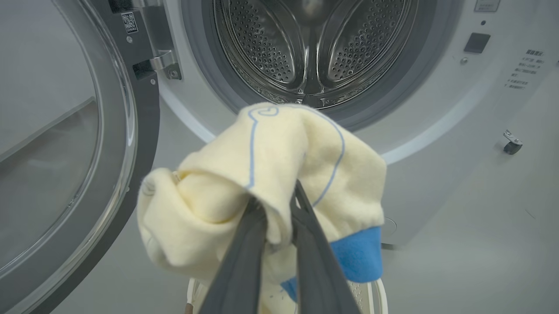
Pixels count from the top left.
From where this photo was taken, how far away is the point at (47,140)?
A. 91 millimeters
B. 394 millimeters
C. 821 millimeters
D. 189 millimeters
D
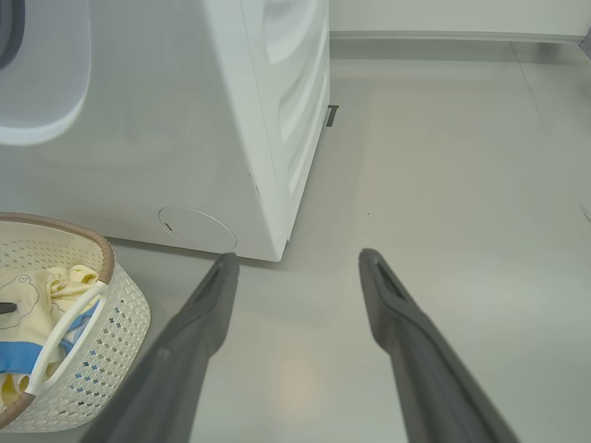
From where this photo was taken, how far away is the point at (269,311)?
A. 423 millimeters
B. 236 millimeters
A
